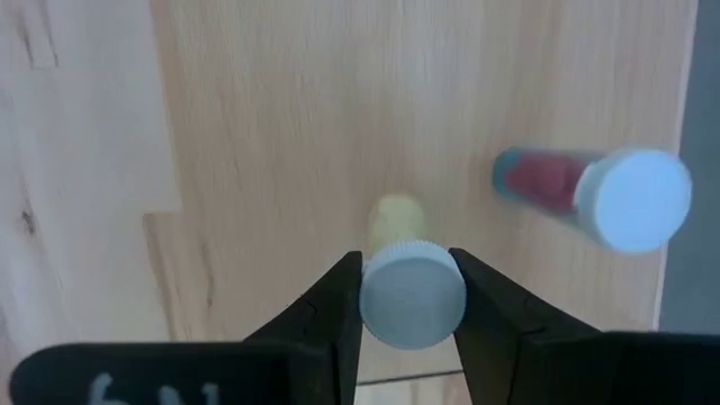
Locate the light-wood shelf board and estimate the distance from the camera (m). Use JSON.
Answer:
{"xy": [281, 124], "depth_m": 0.136}

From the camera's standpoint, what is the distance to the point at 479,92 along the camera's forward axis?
141 millimetres

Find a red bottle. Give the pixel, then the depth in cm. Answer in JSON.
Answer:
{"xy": [540, 178], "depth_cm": 11.9}

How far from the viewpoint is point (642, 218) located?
0.091 metres

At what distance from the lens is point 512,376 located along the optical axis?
66 mm

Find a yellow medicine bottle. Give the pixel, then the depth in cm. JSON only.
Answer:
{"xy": [396, 214], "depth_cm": 14.2}

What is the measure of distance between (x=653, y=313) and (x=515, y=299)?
148mm

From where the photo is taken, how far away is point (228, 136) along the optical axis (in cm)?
13.5

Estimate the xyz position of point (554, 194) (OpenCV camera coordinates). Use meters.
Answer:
(0.057, -0.003, 0.110)

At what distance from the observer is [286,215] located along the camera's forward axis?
0.143 metres

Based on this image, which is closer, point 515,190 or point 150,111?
point 515,190

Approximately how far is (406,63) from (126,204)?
14.9 centimetres

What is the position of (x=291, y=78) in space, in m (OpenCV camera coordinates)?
(-0.026, -0.046, 0.133)

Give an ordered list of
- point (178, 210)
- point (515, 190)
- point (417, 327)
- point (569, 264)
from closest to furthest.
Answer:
point (417, 327), point (515, 190), point (569, 264), point (178, 210)

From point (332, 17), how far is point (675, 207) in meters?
0.119

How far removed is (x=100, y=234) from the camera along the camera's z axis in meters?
0.179

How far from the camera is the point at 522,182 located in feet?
0.423

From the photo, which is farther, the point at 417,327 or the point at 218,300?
the point at 218,300

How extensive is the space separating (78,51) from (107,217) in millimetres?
77

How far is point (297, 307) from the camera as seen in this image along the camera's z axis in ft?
0.228
